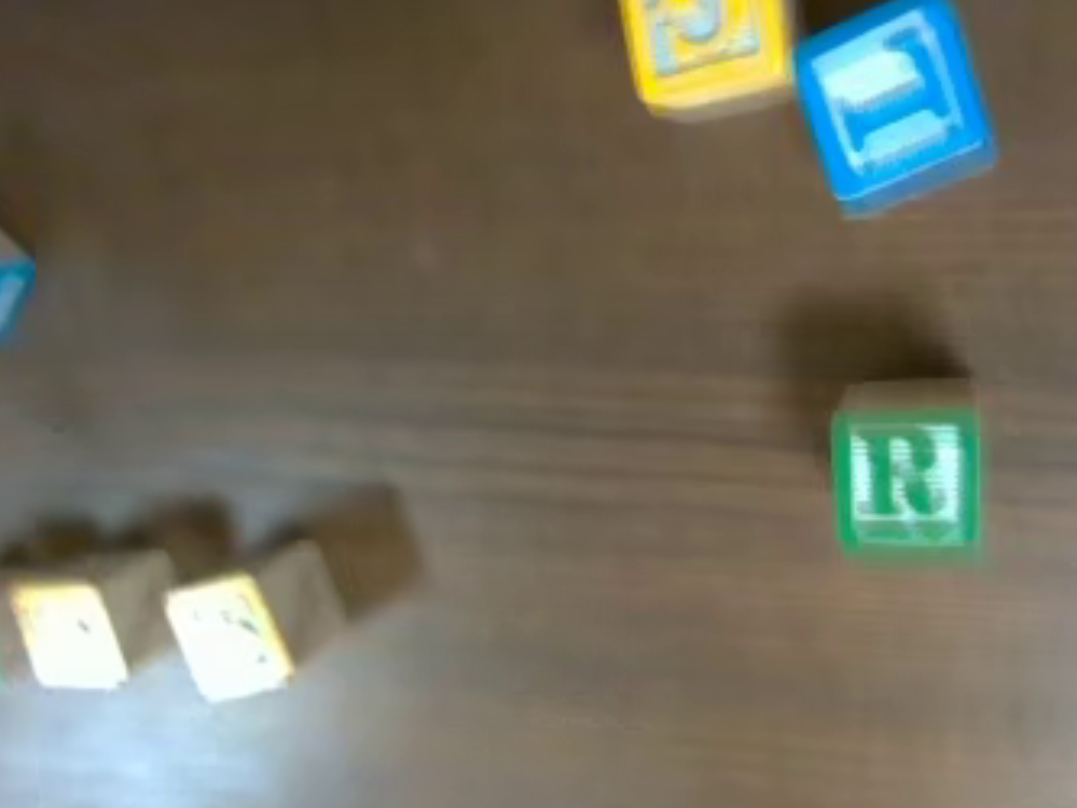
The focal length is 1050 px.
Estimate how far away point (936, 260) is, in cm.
23.5
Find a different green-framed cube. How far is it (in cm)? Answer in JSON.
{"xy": [903, 437], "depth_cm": 22.0}
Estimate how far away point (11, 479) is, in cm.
33.4
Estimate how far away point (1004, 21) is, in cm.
21.6
